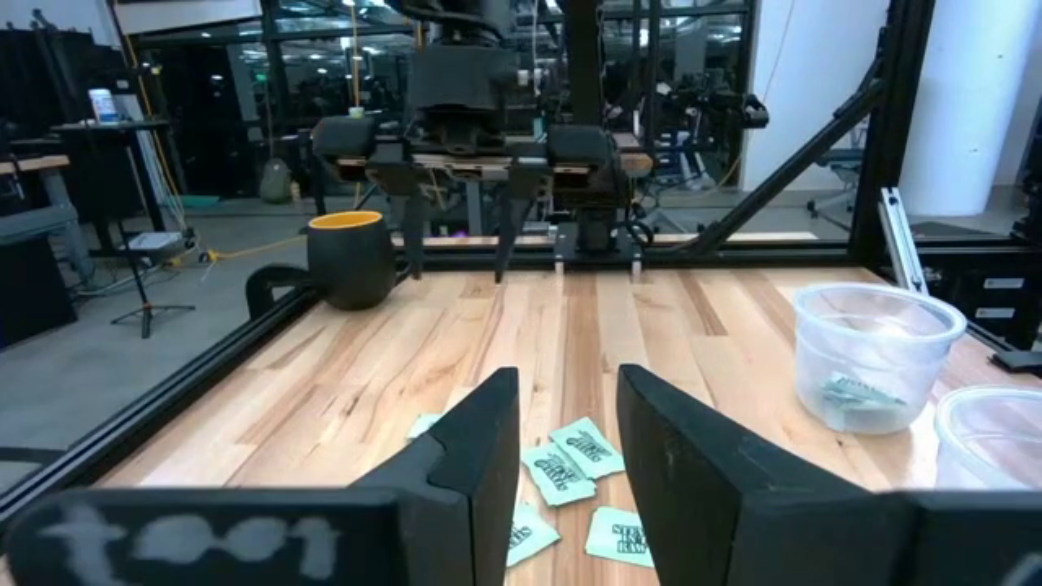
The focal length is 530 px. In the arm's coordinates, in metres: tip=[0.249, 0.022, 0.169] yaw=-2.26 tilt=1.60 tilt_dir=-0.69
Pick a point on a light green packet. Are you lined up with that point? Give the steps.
Light green packet: pixel (533, 534)
Going straight down, the gripper lands: below the picture
Offset right in the picture: about -0.013 m
Offset up in the picture: about 0.149 m
Picture right, in the arm's axes = (cos(yaw), sin(yaw)) = (cos(-2.26), sin(-2.26)) = (-0.636, -0.772)
Picture up, in the arm's axes = (-sin(yaw), cos(yaw)) = (0.772, -0.636)
Move = offset right * picture right + offset up * picture up = -0.013 * (-0.636, -0.772) + 0.149 * (0.772, -0.636) = (0.123, -0.085) m
Goal = tip + move = (0.249, 0.022) + (0.123, -0.085) = (0.372, -0.063) m
Length of the move = sqrt(0.123^2 + (-0.085)^2) = 0.150 m
Lined up (within 0.02 m)? 0.150 >= 0.02, so no
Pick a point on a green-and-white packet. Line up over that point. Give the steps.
Green-and-white packet: pixel (577, 438)
Going straight down, the gripper lands: below the picture
Offset right in the picture: about 0.020 m
Offset up in the picture: about 0.240 m
Picture right, in the arm's axes = (cos(yaw), sin(yaw)) = (cos(-2.26), sin(-2.26)) = (-0.636, -0.772)
Picture up, in the arm's axes = (-sin(yaw), cos(yaw)) = (0.772, -0.636)
Move = offset right * picture right + offset up * picture up = 0.020 * (-0.636, -0.772) + 0.240 * (0.772, -0.636) = (0.173, -0.168) m
Goal = tip + move = (0.249, 0.022) + (0.173, -0.168) = (0.422, -0.146) m
Length of the move = sqrt(0.173^2 + (-0.168)^2) = 0.241 m
Already lined up (within 0.02 m)? 0.241 >= 0.02, so no
